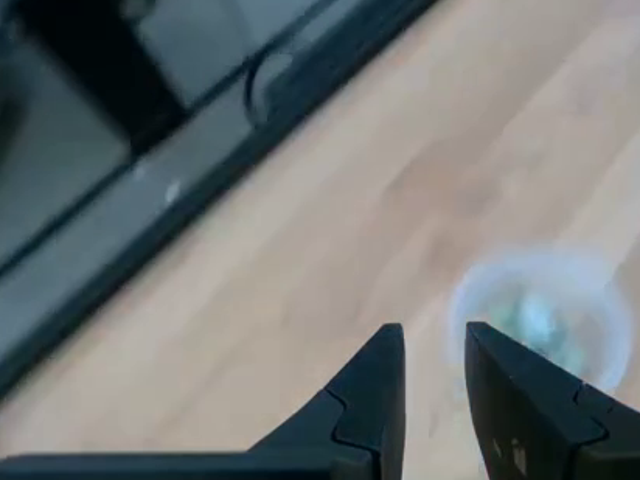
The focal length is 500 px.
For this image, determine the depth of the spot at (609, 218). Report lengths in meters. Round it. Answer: 0.37 m.
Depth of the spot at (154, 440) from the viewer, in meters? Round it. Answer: Roughly 0.37 m.
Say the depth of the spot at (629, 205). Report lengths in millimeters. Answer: Somewhere near 370 mm.
